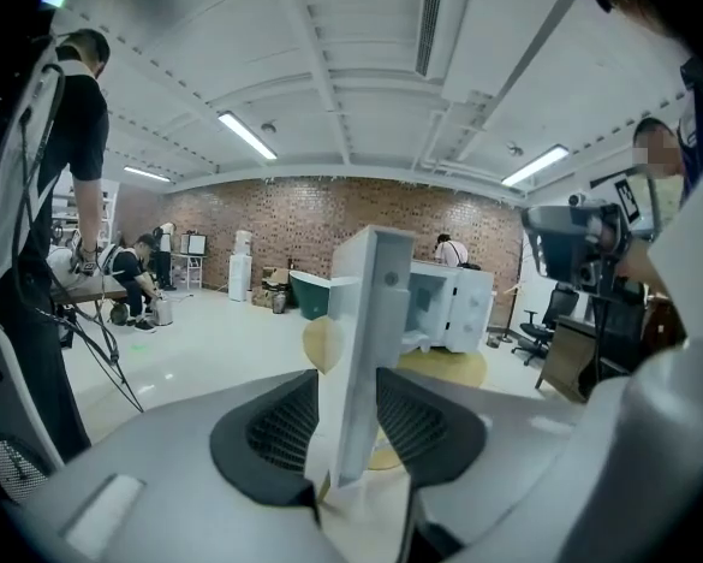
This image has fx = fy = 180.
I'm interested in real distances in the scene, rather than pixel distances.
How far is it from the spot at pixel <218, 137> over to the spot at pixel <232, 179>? 105.7 cm
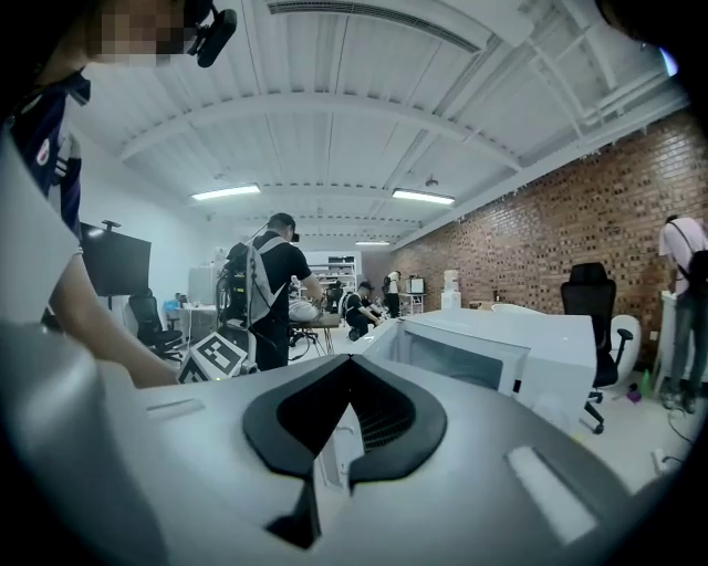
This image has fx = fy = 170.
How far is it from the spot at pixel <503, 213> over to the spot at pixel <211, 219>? 622.4 cm
